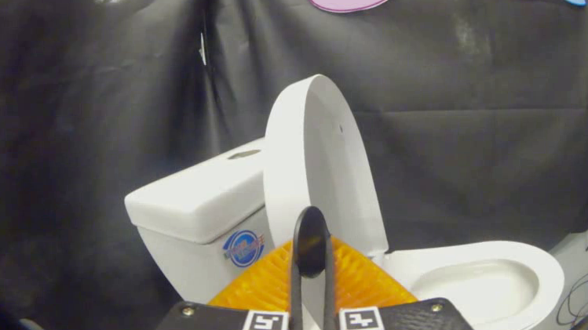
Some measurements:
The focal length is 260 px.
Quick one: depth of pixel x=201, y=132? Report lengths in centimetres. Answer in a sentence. The depth of pixel x=201, y=132 is 57.1 cm.
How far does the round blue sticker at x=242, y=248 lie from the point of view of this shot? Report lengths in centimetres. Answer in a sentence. The round blue sticker at x=242, y=248 sits 21.2 cm from the camera.
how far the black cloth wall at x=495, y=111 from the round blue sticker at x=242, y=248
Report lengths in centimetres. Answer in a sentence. Taking depth into account, the black cloth wall at x=495, y=111 and the round blue sticker at x=242, y=248 are 69.9 cm apart.
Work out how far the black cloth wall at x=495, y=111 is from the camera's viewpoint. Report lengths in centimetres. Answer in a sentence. By my estimate, the black cloth wall at x=495, y=111 is 51.9 cm from the camera.
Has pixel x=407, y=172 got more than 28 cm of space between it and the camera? Yes.
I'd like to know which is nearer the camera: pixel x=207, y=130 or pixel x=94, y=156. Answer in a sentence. For pixel x=207, y=130 versus pixel x=94, y=156, closer to the camera is pixel x=94, y=156.
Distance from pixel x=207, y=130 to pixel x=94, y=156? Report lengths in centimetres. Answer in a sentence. Measured point to point, pixel x=94, y=156 and pixel x=207, y=130 are 27.7 cm apart.
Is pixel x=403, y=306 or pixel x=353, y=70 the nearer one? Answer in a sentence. Between pixel x=353, y=70 and pixel x=403, y=306, the nearer to the camera turns out to be pixel x=403, y=306.
